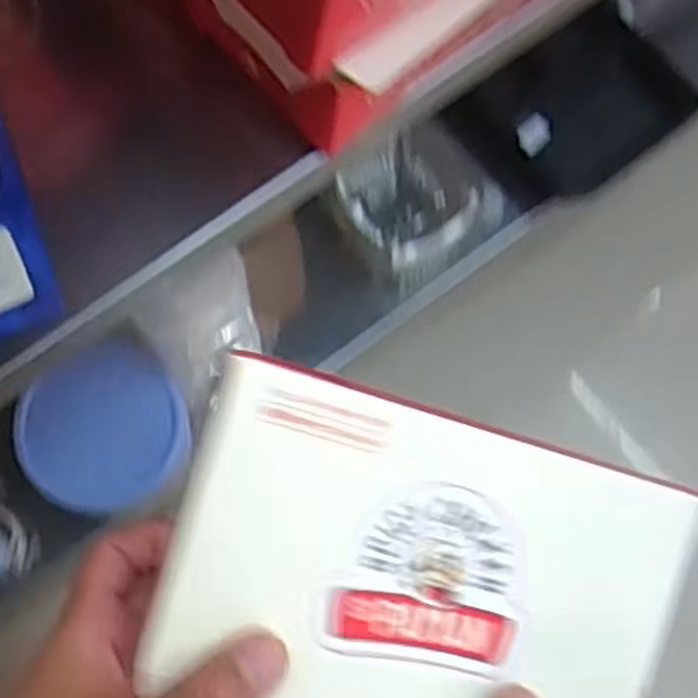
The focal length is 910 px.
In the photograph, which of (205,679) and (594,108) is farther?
(594,108)

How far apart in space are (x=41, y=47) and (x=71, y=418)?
0.917 feet

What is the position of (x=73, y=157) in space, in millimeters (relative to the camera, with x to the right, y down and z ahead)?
(-212, -146, 697)

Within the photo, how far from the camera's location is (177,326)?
0.607 metres

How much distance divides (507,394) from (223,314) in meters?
0.545

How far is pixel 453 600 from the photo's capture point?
312mm

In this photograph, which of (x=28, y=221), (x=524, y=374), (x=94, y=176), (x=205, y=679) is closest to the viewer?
(x=205, y=679)

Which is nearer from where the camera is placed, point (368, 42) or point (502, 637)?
point (502, 637)

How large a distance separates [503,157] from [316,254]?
0.690ft

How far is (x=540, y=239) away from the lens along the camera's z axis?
3.546 ft

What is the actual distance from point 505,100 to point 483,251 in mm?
143

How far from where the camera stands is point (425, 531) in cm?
31.0

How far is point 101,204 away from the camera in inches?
27.24

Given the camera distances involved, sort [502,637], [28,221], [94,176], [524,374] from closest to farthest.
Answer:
1. [502,637]
2. [28,221]
3. [94,176]
4. [524,374]

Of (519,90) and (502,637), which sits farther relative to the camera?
(519,90)

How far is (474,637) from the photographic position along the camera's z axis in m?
0.314

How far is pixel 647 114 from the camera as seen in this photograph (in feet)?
2.741

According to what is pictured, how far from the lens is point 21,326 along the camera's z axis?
416 mm

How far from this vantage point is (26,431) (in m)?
0.665

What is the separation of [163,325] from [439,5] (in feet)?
0.977

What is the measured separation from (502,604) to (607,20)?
73.0 centimetres

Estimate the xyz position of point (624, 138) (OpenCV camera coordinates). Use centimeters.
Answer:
(24.3, -18.6, 83.1)

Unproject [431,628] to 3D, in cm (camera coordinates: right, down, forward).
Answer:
(2.9, 9.7, 31.1)
